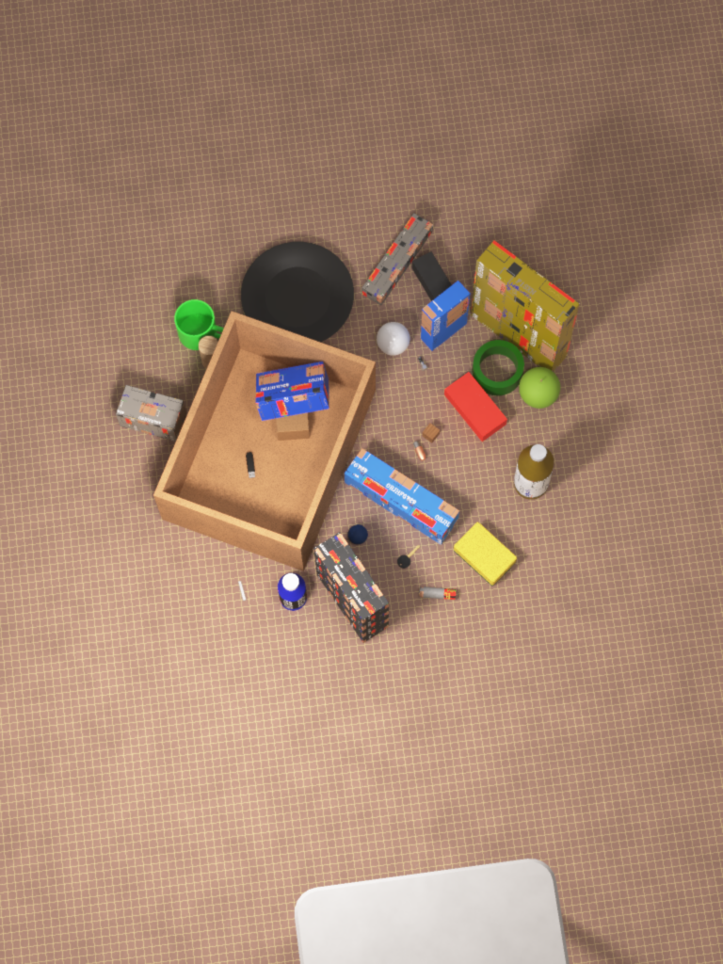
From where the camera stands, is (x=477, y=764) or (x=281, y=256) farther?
(x=281, y=256)

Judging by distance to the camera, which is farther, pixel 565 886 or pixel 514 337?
pixel 514 337

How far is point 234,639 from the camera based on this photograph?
416.0 cm

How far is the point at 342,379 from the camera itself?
4.275 m

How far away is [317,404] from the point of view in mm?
4166

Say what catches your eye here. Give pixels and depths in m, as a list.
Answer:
- block (475, 407): 4.255 m
- cube (430, 433): 4.252 m

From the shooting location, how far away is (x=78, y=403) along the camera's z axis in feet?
14.115

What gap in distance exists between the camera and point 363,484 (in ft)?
13.710

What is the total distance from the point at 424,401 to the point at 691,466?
1.796 feet

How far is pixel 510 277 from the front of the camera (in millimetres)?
4063

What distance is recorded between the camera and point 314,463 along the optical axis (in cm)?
425.9

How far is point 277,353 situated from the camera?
4271 mm

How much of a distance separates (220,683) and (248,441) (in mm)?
492

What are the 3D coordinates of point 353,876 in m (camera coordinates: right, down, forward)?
(-0.015, 0.743, 4.027)

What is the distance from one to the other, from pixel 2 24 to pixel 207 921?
193.4 cm

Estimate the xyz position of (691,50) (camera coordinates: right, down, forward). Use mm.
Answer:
(696, -911, 4519)

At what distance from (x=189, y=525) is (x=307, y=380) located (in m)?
0.366

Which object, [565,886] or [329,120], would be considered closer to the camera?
[565,886]
